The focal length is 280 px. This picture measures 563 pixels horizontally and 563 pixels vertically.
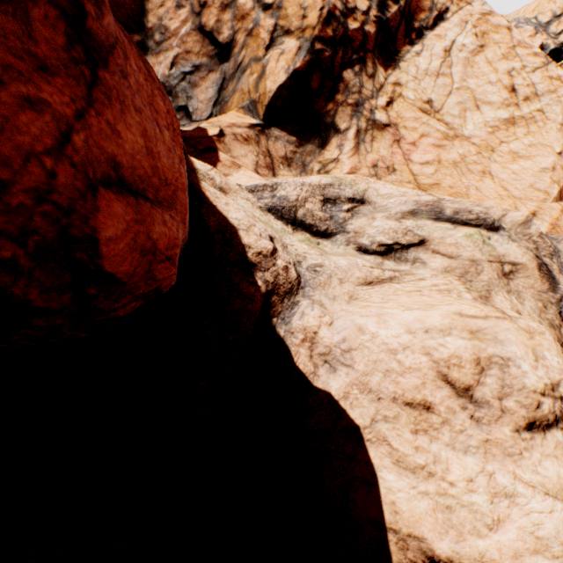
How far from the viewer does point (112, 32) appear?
2447 mm

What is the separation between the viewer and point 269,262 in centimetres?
475

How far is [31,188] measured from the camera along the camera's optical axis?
1.73m

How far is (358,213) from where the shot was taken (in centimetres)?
582

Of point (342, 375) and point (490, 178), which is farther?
point (490, 178)

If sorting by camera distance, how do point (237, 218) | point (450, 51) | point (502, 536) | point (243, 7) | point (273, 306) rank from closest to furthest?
point (502, 536)
point (273, 306)
point (237, 218)
point (243, 7)
point (450, 51)

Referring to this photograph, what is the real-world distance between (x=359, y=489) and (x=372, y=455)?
43 cm

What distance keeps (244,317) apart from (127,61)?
3265mm

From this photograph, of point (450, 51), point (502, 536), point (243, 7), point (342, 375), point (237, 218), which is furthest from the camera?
point (450, 51)

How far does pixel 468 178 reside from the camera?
38.0ft

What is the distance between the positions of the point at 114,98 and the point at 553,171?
1602cm

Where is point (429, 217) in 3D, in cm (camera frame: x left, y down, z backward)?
(-270, -116, -513)

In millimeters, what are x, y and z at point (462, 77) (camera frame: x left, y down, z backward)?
(-8860, -9981, -13797)

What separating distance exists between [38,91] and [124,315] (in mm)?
1914

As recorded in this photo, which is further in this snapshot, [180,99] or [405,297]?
[180,99]

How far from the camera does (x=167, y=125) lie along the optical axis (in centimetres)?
359

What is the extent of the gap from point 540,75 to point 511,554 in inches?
802

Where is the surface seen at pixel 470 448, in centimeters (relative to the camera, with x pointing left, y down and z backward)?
(-200, 176, -298)

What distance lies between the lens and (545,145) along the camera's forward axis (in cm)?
1253

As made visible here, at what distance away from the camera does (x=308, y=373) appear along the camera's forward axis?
4277 mm

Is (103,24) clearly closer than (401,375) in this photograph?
Yes

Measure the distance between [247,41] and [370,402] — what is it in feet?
49.4

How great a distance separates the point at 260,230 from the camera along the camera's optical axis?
16.9ft
